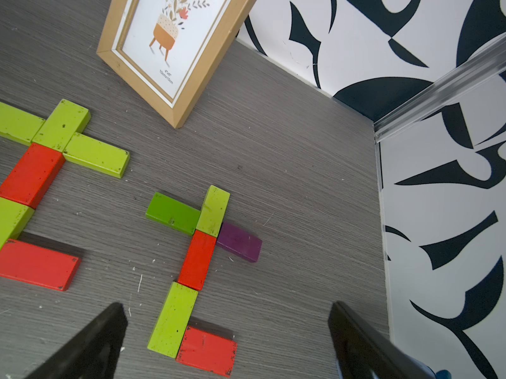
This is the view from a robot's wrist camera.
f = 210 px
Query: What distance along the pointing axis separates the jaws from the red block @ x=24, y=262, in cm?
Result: Around 8.0 centimetres.
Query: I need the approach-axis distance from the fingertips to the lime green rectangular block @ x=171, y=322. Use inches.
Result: Around 2.9 inches.
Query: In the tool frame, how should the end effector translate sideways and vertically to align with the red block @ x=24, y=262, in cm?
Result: Left 18.9 centimetres and down 5.2 centimetres.
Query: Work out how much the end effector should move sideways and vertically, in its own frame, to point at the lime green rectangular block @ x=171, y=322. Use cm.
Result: Left 6.2 centimetres and down 12.1 centimetres.
